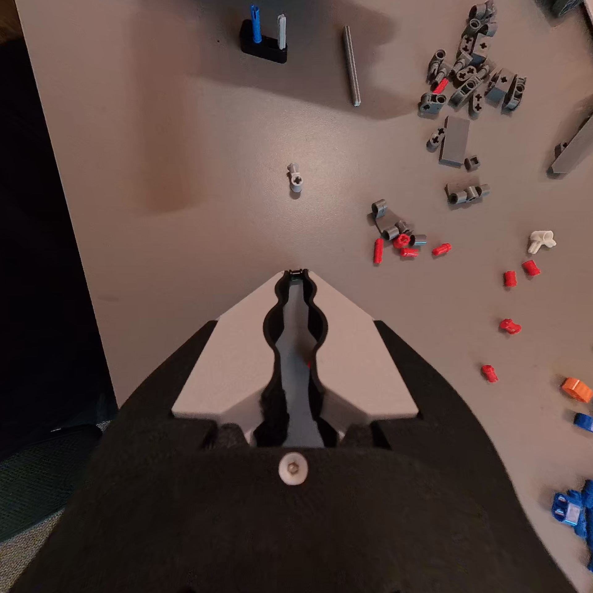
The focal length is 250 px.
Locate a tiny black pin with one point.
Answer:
(297,272)

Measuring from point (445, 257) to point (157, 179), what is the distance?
7.56 inches

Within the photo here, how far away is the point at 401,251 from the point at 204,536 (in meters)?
0.160

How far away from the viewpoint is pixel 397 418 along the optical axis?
63 mm

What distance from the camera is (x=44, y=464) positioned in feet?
0.846

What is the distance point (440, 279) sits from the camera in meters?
0.163

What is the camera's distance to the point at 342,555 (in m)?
0.039

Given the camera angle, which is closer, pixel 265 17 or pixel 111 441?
pixel 111 441

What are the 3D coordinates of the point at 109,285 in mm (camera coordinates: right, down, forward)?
(-112, -6, 149)

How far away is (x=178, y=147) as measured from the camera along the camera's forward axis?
0.159 m

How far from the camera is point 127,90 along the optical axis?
0.159m

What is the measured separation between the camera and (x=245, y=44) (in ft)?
0.531

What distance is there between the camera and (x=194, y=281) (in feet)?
0.501

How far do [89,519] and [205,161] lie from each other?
0.565 ft

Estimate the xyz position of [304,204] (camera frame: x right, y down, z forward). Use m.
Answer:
(0.005, -0.060, 0.162)

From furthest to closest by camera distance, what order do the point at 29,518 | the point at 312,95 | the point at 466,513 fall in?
1. the point at 29,518
2. the point at 312,95
3. the point at 466,513

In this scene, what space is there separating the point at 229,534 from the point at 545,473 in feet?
0.707

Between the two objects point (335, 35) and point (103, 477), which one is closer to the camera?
point (103, 477)
